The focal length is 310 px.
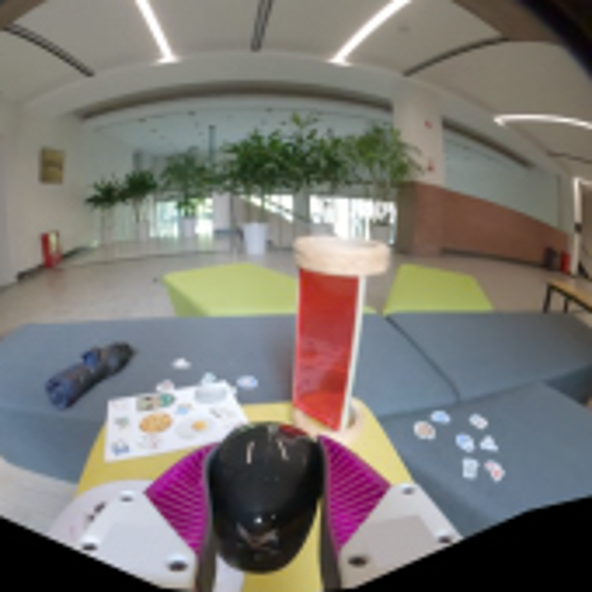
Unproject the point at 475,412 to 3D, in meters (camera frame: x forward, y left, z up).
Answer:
(0.483, -0.358, -0.213)

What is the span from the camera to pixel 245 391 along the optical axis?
54.7 centimetres

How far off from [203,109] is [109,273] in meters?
3.912

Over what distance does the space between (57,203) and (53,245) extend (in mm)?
828

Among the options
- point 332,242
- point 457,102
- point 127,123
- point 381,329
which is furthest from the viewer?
point 127,123

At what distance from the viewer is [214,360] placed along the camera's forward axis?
652 mm

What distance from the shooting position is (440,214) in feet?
15.072

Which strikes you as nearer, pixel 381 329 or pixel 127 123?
pixel 381 329

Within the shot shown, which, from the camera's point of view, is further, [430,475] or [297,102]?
[297,102]

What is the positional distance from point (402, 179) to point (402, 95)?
5.137 feet

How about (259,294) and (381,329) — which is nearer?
(381,329)

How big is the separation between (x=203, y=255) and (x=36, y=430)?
3757mm

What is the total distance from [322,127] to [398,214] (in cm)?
261.9

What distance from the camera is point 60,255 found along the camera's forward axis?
4066 mm

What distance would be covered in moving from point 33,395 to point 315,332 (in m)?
0.622

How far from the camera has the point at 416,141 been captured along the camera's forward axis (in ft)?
13.267

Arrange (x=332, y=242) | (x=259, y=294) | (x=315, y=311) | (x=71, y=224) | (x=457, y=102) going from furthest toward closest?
(x=71, y=224), (x=457, y=102), (x=259, y=294), (x=315, y=311), (x=332, y=242)

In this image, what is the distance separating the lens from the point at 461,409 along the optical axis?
0.498 metres

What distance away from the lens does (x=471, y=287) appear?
1367 millimetres

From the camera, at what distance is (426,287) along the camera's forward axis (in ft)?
4.313

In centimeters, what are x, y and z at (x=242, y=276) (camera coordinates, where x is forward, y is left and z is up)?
(132.5, 23.4, 8.7)

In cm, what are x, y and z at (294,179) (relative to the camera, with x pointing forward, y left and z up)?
(377.8, -1.0, 152.4)

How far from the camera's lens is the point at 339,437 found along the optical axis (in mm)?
357
